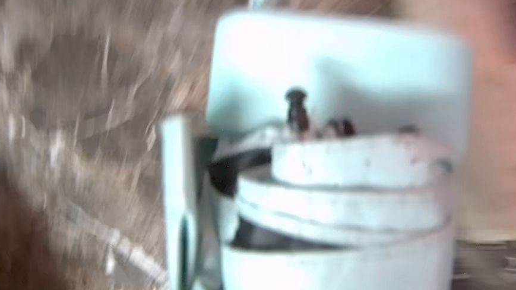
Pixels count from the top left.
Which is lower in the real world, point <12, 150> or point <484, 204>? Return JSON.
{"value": "point <12, 150>"}
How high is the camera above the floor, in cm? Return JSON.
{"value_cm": 25.2}
